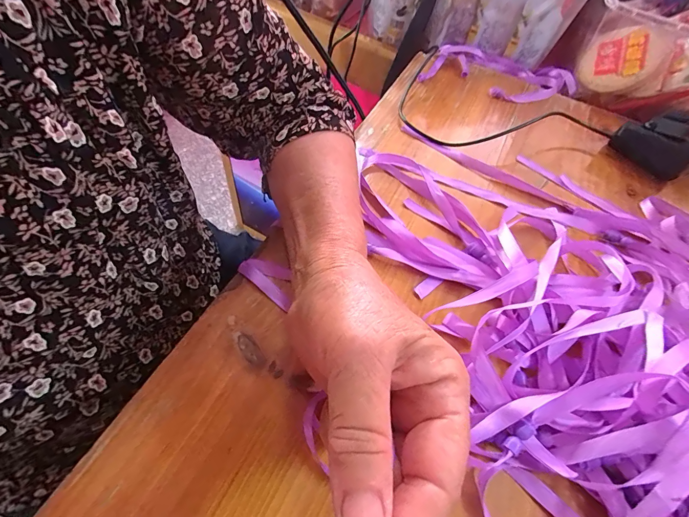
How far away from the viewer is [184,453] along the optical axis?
0.189 metres

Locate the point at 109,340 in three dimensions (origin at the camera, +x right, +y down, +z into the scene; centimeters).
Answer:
(-18.1, 6.3, 26.9)

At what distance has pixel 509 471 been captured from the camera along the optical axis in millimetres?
198

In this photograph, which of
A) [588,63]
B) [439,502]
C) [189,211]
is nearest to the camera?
[439,502]

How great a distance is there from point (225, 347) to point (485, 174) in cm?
27.7

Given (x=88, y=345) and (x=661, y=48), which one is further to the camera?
(x=661, y=48)

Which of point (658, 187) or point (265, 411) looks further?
point (658, 187)

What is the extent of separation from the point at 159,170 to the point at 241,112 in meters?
0.079

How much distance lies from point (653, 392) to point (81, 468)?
312 millimetres

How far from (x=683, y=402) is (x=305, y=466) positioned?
0.223 meters

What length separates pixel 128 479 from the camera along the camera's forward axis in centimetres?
18.2

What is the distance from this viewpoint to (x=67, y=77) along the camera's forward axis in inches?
7.11

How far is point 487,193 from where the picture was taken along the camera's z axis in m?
0.323

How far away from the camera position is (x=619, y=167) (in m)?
0.372

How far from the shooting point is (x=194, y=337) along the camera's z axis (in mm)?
228

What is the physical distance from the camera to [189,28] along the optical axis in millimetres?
213

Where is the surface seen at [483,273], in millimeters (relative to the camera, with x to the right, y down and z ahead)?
(106, 11, 265)

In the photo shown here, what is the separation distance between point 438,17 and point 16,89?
0.513 m

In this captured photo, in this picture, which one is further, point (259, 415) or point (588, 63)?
point (588, 63)

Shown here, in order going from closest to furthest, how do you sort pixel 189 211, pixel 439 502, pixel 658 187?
pixel 439 502 < pixel 189 211 < pixel 658 187

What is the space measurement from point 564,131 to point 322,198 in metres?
0.341

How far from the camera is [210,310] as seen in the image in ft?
0.785

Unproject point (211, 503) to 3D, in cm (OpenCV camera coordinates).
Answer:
(-6.7, 12.4, 17.7)
